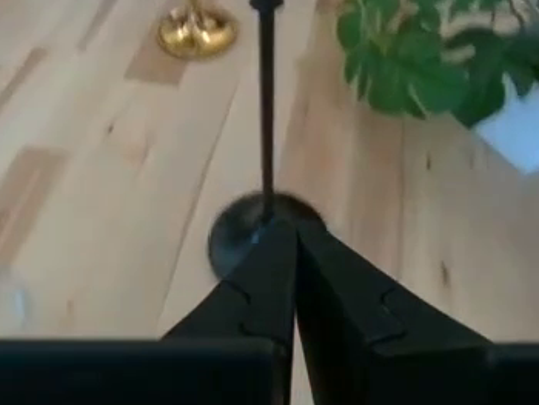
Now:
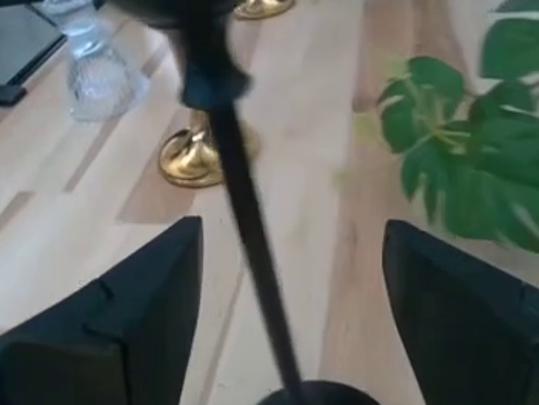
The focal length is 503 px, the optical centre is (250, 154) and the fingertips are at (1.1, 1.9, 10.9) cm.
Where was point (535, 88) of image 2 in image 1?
[443, 13]
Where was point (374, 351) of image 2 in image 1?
[312, 178]
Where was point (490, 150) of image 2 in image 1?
[404, 52]
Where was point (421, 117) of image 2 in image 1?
[365, 26]
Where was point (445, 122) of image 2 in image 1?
[381, 31]
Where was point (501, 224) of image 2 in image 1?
[401, 98]
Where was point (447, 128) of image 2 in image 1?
[381, 36]
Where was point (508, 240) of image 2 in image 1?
[404, 110]
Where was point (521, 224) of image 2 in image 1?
[411, 97]
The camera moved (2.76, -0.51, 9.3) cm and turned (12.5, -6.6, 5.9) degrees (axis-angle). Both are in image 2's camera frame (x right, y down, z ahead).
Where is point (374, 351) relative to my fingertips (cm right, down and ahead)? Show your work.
Same point in image 1: (312, 178)
Lens distortion: small
Corrected for the turn = (312, 178) rotated by (-12.5, 6.6, -5.9) degrees = (383, 283)
Shift in y = 283 - 351 = -68 px
Pixels from centre = 283 - 154 = 129 px
Depth = (focal length · move down - pixels from centre · move ahead) / shift = (503 · (-0.51) - 129 · 9.3) / (-68) = (-256.53 - 1199.7) / (-68) = -1456.23 / (-68) = 21.4 cm
Right of the camera = (x - centre x) · depth / focal length = (374 - 250) · 21.4 / 503 = 5.3 cm
Down from the camera = (y - centre y) · depth / focal length = (351 - 154) · 21.4 / 503 = 8.4 cm
Offset = (right, down, depth) - fingertips = (5.3, 8.4, 21.4) - (1.1, 1.9, 10.9) = (4.2, 6.5, 10.5) cm
Between the fingers? no
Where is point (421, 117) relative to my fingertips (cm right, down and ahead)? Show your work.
Same point in image 1: (365, 26)
Lens distortion: small
Corrected for the turn = (365, 26) rotated by (-12.5, 6.6, -5.9) degrees = (415, 122)
Shift in x = 415 - 421 = -6 px, too small to triangulate
Depth ≈ 23.4 cm
Right of the camera = (x - centre x) · depth / focal length = (421 - 250) · 23.4 / 503 = 8.0 cm
Down from the camera = (y - centre y) · depth / focal length = (117 - 154) · 23.4 / 503 = -1.7 cm
Offset = (right, down, depth) - fingertips = (8.0, -1.7, 23.4) - (1.1, 1.9, 10.9) = (6.9, -3.6, 12.5) cm
Between the fingers? no
